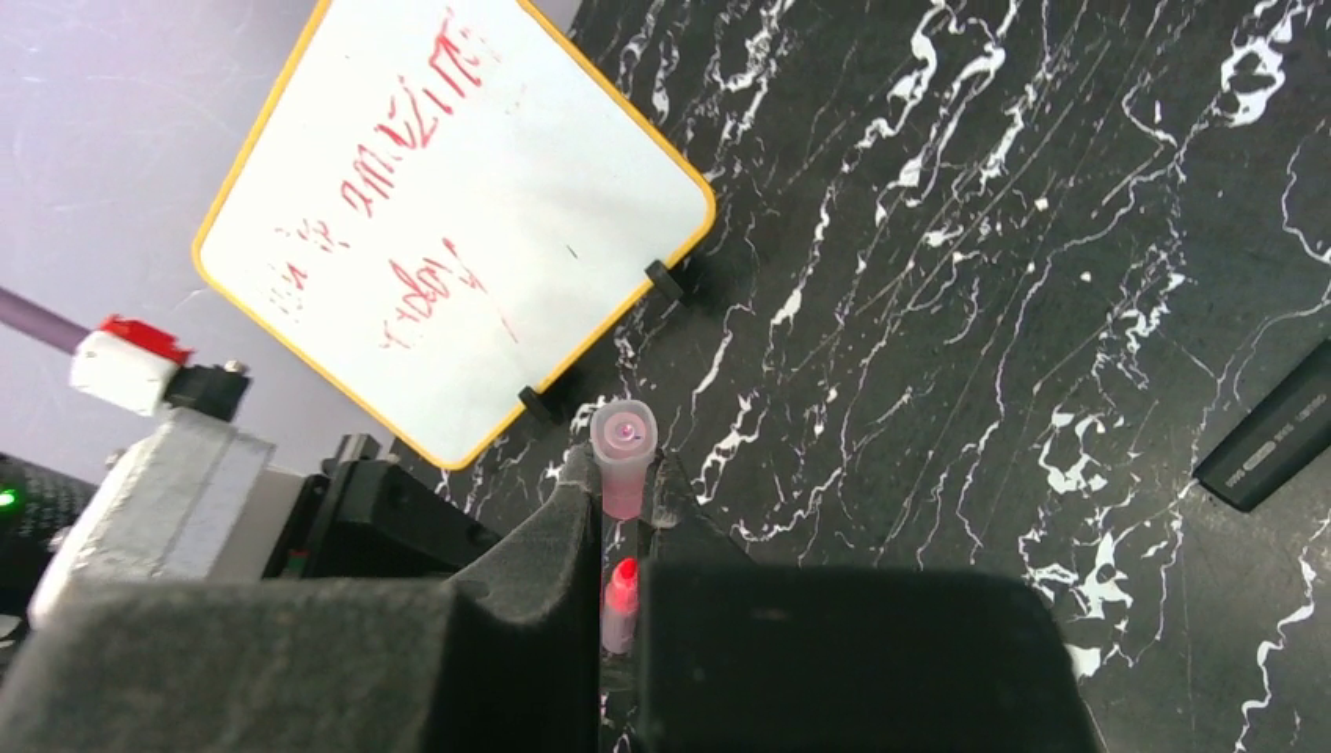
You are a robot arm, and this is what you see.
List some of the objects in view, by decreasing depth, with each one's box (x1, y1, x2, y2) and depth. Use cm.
- small whiteboard: [195, 0, 716, 469], 48.4 cm
- black eraser: [1194, 340, 1331, 513], 27.1 cm

